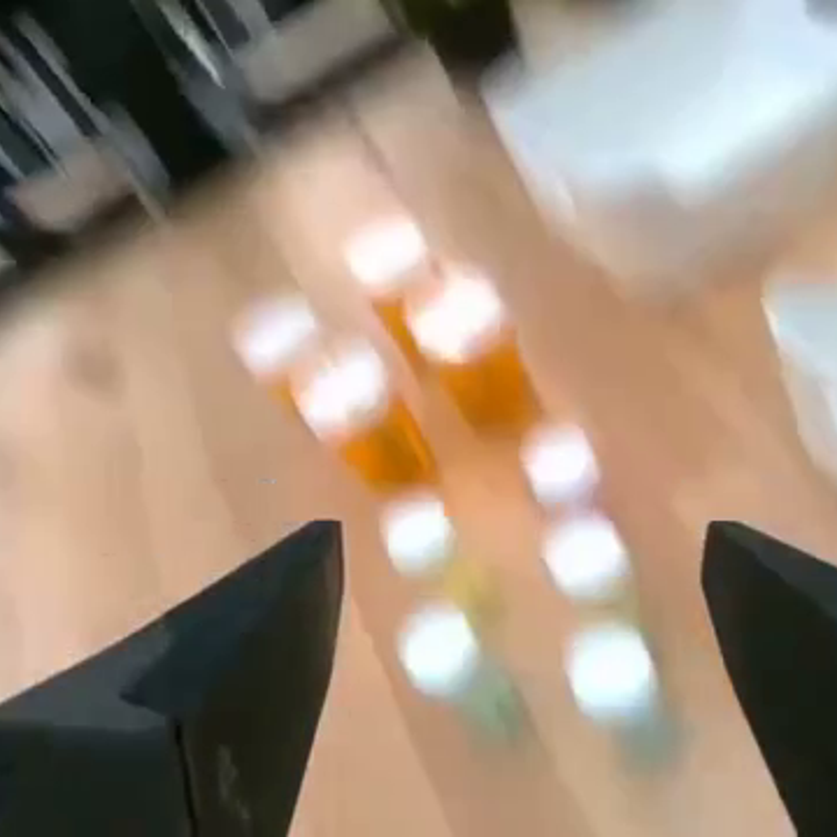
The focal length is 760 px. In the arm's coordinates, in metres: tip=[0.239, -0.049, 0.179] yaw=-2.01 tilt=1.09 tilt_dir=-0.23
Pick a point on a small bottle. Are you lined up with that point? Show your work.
Small bottle: pixel (454, 675)
Where the gripper would land, going straight down: (708, 816)
Error right in the image ≈ -0.067 m
Error up in the image ≈ 0.036 m
Image right, in the arm's axes = (cos(yaw), sin(yaw)) = (cos(-2.01), sin(-2.01)) = (-0.425, -0.905)
Image up, in the arm's axes = (-sin(yaw), cos(yaw)) = (0.905, -0.425)
Move = error right × image right + error up × image up = -0.067 × (-0.425, -0.905) + 0.036 × (0.905, -0.425) = (0.061, 0.045) m
Target = tip + move = (0.239, -0.049) + (0.061, 0.045) = (0.300, -0.004) m
Distance to move = √(0.061² + 0.045²) = 0.076 m
Lined up (within 0.02 m)? 0.076 ≥ 0.02, so no
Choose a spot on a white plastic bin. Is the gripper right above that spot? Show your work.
White plastic bin: pixel (719, 117)
Where the gripper would land, going straight down: (708, 816)
Error right in the image ≈ 0.082 m
Error up in the image ≈ 0.379 m
Image right, in the arm's axes = (cos(yaw), sin(yaw)) = (cos(-2.01), sin(-2.01)) = (-0.425, -0.905)
Image up, in the arm's axes = (-sin(yaw), cos(yaw)) = (0.905, -0.425)
Move = error right × image right + error up × image up = 0.082 × (-0.425, -0.905) + 0.379 × (0.905, -0.425) = (0.308, -0.235) m
Target = tip + move = (0.239, -0.049) + (0.308, -0.235) = (0.547, -0.284) m
Distance to move = √(0.308² + (-0.235)²) = 0.387 m
Lined up (within 0.02 m)? 0.387 ≥ 0.02, so no
